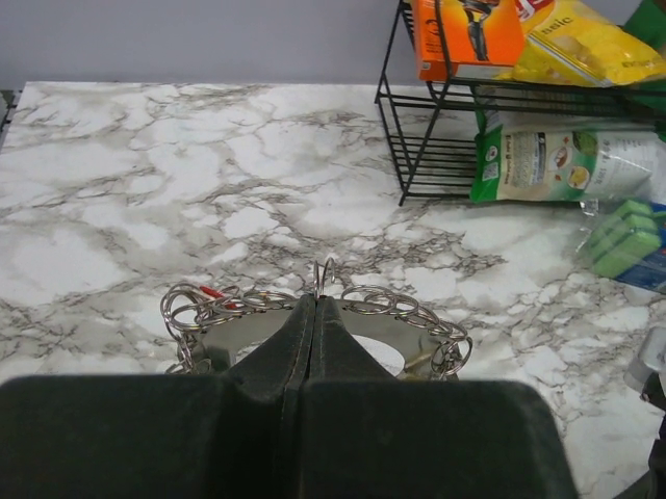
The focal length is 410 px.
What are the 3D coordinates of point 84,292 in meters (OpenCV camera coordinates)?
(-0.233, 0.035, 0.375)

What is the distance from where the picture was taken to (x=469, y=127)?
58.8 centimetres

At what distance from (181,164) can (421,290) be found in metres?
0.31

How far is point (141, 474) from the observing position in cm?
2.9

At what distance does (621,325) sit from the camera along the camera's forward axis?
43.6 cm

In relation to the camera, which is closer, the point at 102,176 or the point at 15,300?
the point at 15,300

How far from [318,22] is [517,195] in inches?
13.43

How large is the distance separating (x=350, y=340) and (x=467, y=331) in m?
0.34

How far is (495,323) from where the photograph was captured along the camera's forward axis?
41.6 centimetres

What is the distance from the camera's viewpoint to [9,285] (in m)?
0.37

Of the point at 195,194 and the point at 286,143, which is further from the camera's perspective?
the point at 286,143

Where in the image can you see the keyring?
(324, 272)

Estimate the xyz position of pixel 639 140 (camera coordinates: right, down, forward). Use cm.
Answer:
(33.4, -12.5, 44.3)

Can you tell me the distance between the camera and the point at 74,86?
1.730 feet

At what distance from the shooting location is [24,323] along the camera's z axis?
35.2 cm

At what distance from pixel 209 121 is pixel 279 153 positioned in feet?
0.34

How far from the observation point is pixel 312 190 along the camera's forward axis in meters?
0.48

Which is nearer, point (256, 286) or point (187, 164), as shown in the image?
point (256, 286)
